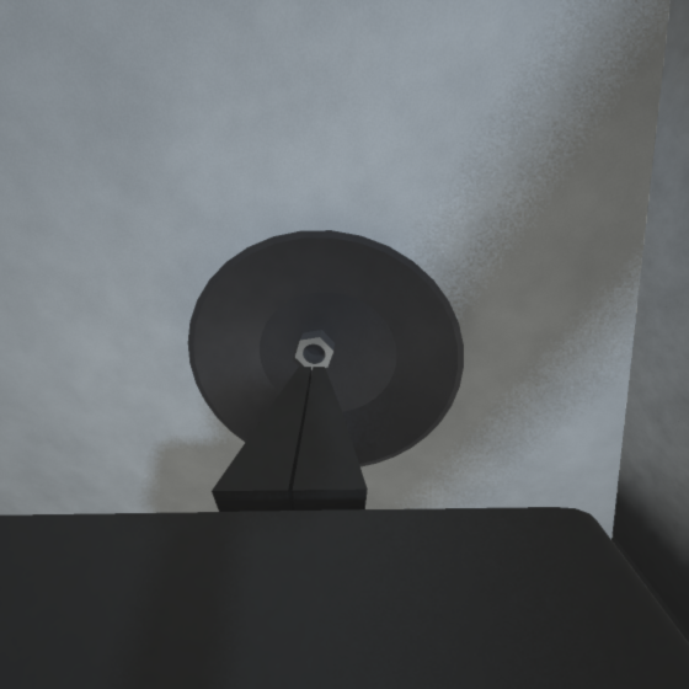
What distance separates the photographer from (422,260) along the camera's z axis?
0.480 feet

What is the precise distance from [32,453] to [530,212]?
1.248 feet

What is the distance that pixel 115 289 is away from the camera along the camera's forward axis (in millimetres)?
161

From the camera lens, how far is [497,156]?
0.125 metres

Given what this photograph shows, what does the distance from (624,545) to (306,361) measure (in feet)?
4.080

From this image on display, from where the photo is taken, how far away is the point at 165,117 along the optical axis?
12.4cm

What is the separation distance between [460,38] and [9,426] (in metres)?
0.363

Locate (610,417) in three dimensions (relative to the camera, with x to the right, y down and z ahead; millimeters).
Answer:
(174, 48, 186)

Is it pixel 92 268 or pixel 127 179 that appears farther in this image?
pixel 92 268

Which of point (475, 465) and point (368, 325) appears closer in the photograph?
point (368, 325)

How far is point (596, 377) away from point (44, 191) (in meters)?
0.317

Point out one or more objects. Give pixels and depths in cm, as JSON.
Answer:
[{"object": "plate", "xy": [364, 320], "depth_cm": 15.9}, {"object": "nut", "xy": [310, 357], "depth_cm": 16.6}]

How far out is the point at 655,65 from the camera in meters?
0.110

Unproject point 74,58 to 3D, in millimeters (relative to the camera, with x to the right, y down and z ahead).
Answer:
(-111, -117, 117)

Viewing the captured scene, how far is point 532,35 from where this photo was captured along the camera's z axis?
0.353 feet

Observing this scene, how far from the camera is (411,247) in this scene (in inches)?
5.67

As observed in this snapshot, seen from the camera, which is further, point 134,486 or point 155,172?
point 134,486

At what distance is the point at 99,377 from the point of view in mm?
190
